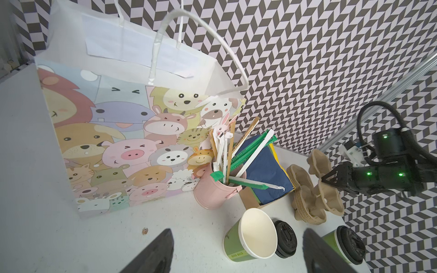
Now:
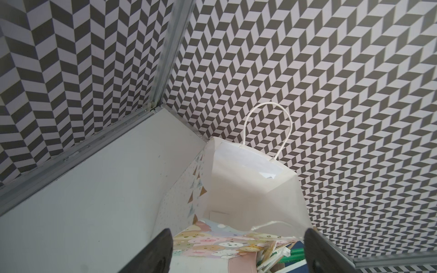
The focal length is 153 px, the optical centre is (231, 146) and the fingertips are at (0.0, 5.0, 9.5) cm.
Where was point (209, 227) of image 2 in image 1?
[78, 88]
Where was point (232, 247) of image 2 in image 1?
[178, 163]
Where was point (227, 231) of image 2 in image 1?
[115, 96]
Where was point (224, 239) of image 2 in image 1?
[153, 145]
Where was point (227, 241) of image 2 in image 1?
[160, 149]
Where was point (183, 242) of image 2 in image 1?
[100, 169]
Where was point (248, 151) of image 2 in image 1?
[139, 34]
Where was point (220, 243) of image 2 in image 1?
[157, 160]
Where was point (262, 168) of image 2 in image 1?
[174, 63]
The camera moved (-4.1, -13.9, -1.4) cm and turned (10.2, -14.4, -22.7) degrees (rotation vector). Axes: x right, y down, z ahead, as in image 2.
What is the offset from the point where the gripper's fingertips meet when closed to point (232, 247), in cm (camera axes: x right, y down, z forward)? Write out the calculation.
Match in image 1: (178, 163)
Lens distortion: small, but non-square pixels can throw off triangulation
Depth ~ 29.3 cm
Right of the camera ~ 0.1 cm
Down from the camera ~ 18.0 cm
From the fingertips = (right, down, depth) - fingertips = (0.1, 18.0, 29.3) - (0.0, 5.0, 9.5) = (0.1, 13.0, 19.8) cm
Would the fingertips close on that exact spot? no
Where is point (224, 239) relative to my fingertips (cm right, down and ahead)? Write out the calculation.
Match in image 1: (153, 145)
Lens distortion: small
With the camera's turn undone = (153, 145) rotated by (-10.2, 14.4, 22.7) degrees = (197, 150)
Parallax in y = 150 - 239 = -89 px
Pixels from centre = 150 - 146 = 4 px
Depth = (focal length * move down - pixels from centre * move ahead) / parallax = (153 * (-13.9) - 4 * (-1.4)) / (-89) = (-2126.7 - (-5.6)) / (-89) = -2121.1 / (-89) = 23.8 cm
Right of the camera ~ -1.1 cm
Down from the camera ~ 13.6 cm
From the fingertips = (right, down, depth) - fingertips = (-1.1, 13.6, 23.8) - (0.0, 5.0, 9.5) = (-1.1, 8.6, 14.3) cm
Would the fingertips close on that exact spot? no
